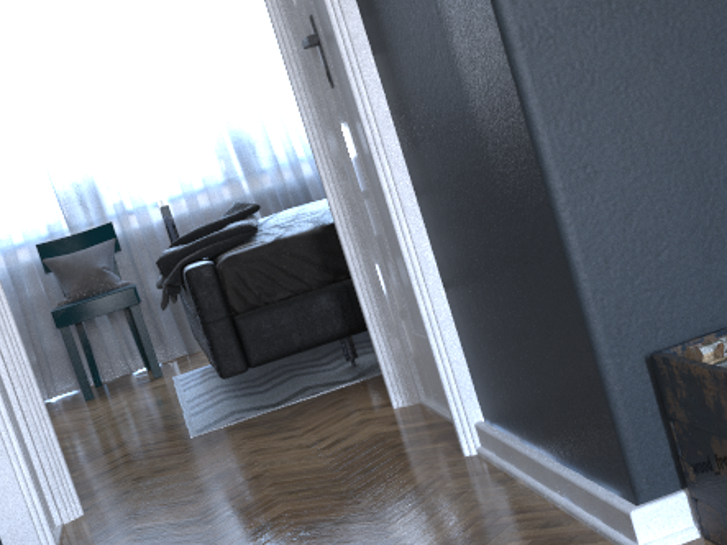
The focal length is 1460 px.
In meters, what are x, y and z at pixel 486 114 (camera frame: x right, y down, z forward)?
(0.22, -0.28, 2.58)

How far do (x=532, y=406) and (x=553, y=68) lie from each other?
84cm

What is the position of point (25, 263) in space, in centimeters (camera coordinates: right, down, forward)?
(-176, -4, 779)

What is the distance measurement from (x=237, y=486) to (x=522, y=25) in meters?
2.03

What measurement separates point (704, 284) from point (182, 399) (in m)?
4.01

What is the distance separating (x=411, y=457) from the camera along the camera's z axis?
3.68m

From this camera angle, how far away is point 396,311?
4.33m

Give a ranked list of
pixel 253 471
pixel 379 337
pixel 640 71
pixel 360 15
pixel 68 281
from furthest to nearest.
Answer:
pixel 68 281 > pixel 379 337 > pixel 253 471 > pixel 360 15 > pixel 640 71

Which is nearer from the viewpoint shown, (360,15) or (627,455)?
(627,455)

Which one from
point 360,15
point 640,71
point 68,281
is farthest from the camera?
point 68,281

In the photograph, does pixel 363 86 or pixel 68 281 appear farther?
pixel 68 281

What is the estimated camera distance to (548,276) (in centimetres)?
250

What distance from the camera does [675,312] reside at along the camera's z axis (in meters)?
2.38

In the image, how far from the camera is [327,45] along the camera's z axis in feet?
13.6

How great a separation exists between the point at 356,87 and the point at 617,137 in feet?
3.83

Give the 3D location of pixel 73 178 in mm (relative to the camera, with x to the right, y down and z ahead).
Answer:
(-1512, -486, 7817)

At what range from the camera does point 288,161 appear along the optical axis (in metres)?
7.94

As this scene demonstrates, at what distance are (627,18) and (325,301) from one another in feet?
9.62

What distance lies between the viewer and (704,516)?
231cm

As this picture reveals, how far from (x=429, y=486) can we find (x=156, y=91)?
192 inches

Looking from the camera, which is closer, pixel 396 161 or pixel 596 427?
pixel 596 427

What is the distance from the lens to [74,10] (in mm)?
7748

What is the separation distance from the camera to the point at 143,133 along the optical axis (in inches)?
317
